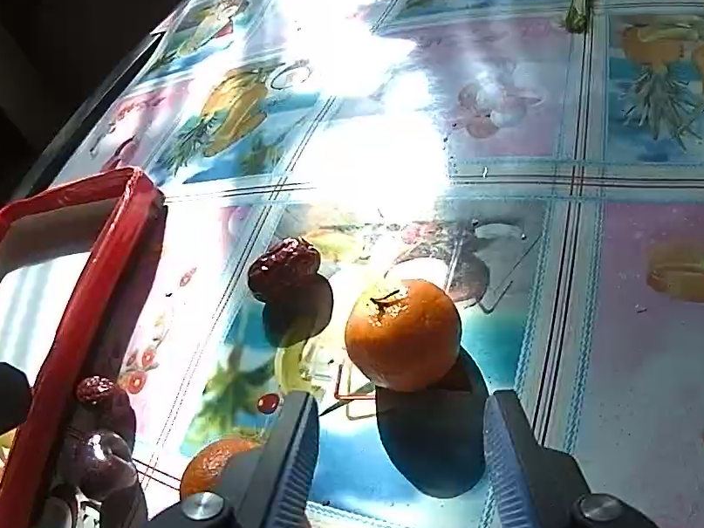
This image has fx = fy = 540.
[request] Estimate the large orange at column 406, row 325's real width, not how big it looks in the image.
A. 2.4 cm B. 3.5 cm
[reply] B.
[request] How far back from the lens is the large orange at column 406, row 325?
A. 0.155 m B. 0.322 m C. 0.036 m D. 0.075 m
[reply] A.
